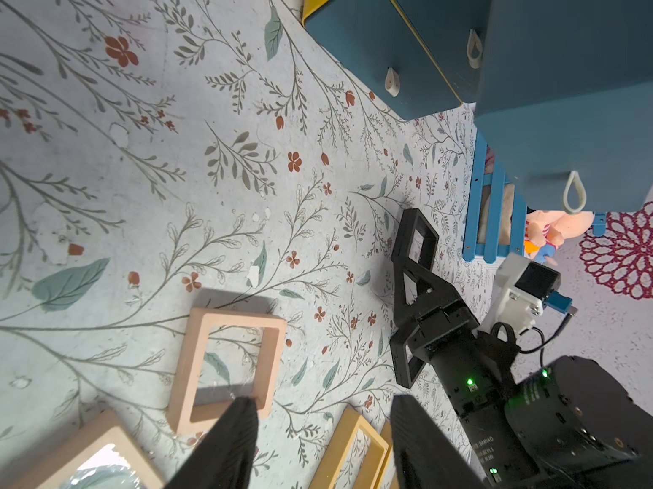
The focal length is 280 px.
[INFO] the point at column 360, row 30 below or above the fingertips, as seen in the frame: Above
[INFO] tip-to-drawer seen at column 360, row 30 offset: Right by 0.025 metres, then up by 0.135 metres, then forward by 0.223 metres
